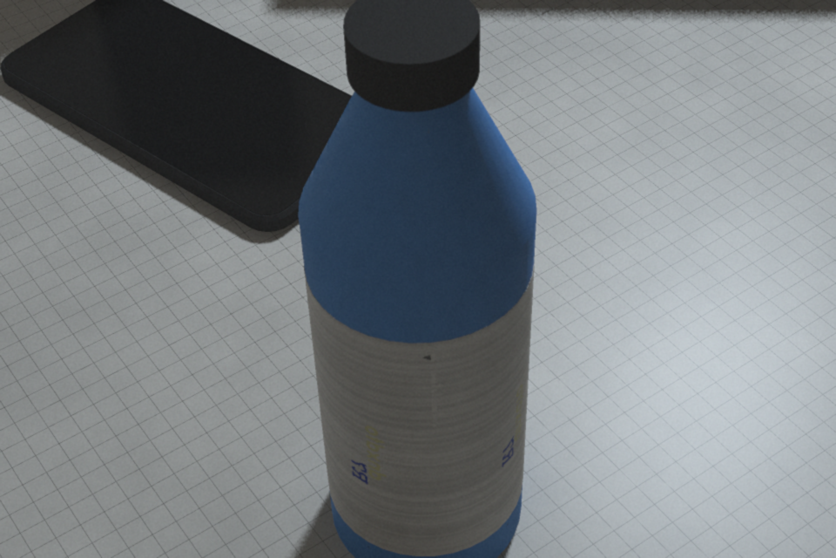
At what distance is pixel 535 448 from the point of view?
0.452 meters

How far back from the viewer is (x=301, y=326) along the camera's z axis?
1.610 ft

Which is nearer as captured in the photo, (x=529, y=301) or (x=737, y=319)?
(x=529, y=301)

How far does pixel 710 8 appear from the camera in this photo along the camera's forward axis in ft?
2.018

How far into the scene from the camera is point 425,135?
31.5cm

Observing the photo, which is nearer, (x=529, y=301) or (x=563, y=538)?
(x=529, y=301)

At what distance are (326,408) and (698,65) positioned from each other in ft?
0.908

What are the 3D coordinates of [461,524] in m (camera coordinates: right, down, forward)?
(0.012, 0.069, 0.399)

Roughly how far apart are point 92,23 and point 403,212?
32.7 cm

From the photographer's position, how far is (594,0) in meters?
0.621

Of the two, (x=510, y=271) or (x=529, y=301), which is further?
(x=529, y=301)

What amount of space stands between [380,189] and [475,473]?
0.100 metres

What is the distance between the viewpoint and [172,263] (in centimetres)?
51.3

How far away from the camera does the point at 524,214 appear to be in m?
0.339

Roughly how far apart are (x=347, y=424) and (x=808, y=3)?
34.4 cm

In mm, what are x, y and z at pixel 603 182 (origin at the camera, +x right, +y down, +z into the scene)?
(70, -37, 539)

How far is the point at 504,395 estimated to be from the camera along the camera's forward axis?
1.214 feet
